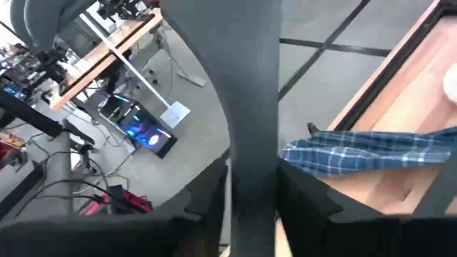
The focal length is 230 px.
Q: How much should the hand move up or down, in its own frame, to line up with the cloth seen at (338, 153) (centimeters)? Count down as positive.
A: 13.1
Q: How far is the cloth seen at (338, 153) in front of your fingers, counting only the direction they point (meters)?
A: 0.295
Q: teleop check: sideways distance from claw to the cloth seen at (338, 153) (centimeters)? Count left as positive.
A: -19.2
